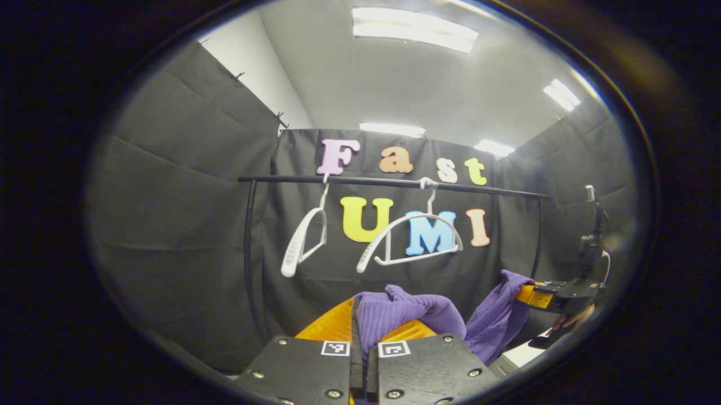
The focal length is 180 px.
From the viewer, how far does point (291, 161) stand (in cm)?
119.1

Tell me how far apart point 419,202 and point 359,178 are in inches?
32.32

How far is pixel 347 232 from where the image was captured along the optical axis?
109.1 centimetres

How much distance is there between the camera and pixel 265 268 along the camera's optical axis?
0.972 meters

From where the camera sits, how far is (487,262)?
0.930 metres

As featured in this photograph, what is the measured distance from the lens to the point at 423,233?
1.062 metres

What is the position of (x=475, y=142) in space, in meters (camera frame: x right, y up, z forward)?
(2.095, 1.309, 2.614)

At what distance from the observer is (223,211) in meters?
0.763

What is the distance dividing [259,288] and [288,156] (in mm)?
1052

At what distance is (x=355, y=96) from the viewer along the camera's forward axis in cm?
213.1

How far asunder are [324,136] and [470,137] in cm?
266.9

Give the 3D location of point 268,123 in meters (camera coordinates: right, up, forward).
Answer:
(-0.696, 0.702, 1.104)

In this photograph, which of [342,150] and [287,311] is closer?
[287,311]

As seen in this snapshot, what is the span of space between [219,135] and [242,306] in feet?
3.721

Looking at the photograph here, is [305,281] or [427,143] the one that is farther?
[427,143]

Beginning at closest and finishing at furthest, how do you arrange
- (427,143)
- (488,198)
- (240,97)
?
1. (240,97)
2. (488,198)
3. (427,143)

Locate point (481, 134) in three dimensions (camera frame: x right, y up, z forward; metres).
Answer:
(2.071, 1.364, 2.332)

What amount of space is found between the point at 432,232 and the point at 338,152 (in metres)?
0.881

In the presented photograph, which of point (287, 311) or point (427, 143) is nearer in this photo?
point (287, 311)

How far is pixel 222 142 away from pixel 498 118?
10.422ft

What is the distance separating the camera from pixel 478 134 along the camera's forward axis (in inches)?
92.92

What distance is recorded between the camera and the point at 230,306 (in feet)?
2.166

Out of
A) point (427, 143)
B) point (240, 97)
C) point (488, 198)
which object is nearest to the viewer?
point (240, 97)
